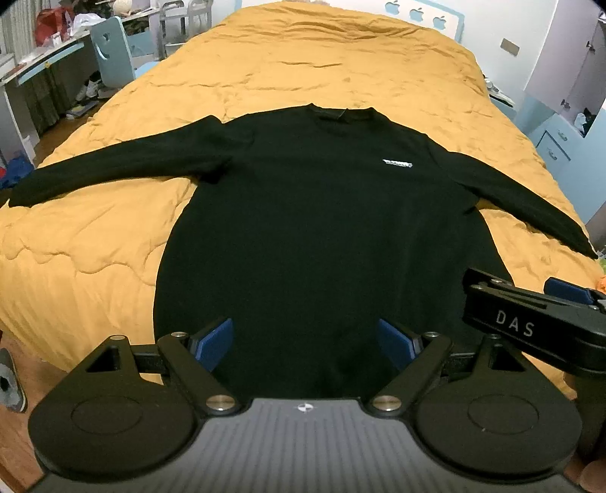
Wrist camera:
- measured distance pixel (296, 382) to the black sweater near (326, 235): 20.5 cm.
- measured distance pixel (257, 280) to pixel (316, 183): 20.7 cm.
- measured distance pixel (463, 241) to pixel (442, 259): 6.9 cm.
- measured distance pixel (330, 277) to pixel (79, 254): 37.1 cm.
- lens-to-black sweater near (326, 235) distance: 39.6 cm.
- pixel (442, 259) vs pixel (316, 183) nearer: Pixel (442, 259).
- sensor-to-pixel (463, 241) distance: 41.7 cm.
